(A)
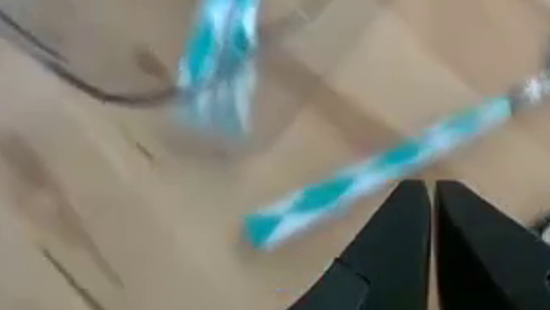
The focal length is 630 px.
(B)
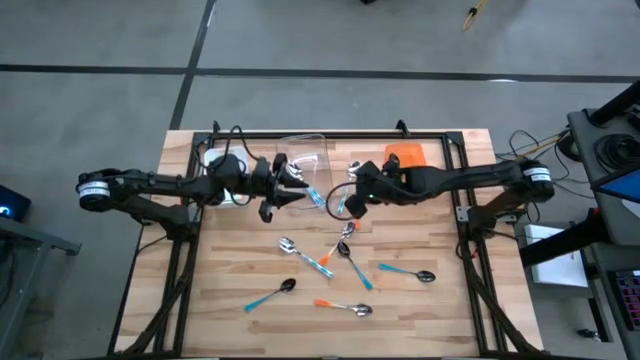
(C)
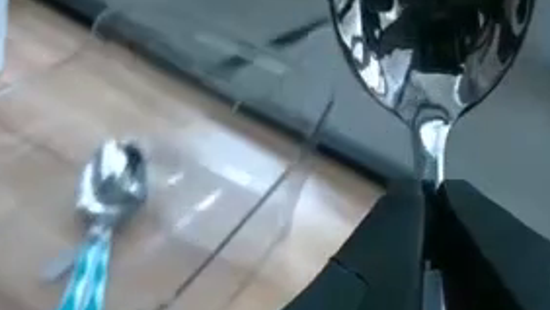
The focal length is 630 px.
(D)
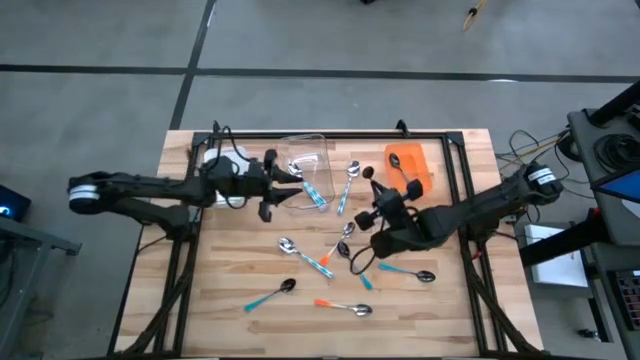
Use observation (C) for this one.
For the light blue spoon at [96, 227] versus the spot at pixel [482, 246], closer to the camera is the spot at pixel [482, 246].
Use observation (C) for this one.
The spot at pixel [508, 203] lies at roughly 189.5 centimetres from the camera.
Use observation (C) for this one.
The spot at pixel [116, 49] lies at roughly 60.3 centimetres from the camera.
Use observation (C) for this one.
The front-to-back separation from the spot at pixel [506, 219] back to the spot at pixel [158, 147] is 41.7 centimetres.
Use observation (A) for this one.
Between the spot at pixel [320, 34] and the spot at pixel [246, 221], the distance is 9.0 centimetres.
